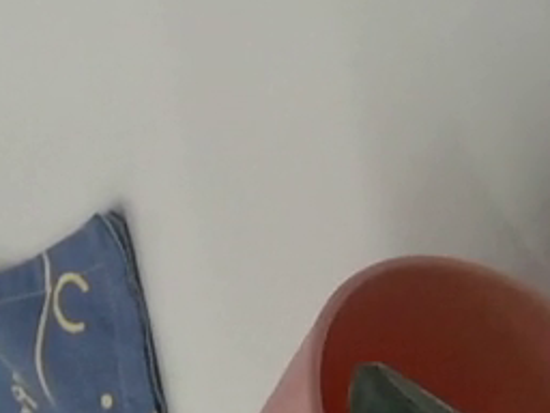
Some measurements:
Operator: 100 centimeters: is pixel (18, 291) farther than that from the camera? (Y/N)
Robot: N
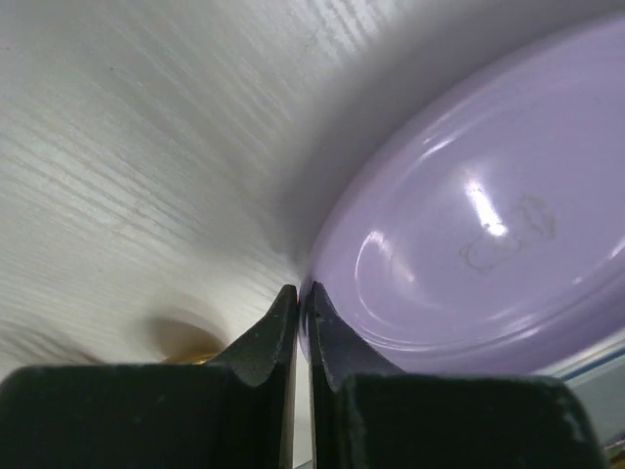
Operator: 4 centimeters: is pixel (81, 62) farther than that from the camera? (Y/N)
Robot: Y
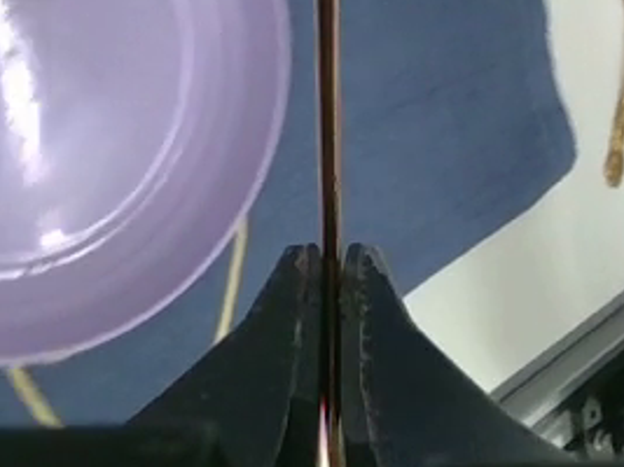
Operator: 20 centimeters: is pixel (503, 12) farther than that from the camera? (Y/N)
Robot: Y
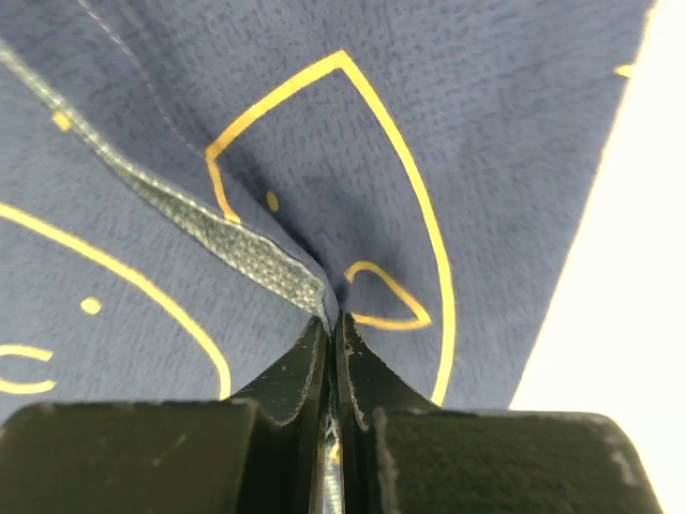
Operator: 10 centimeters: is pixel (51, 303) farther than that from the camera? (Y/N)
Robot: Y
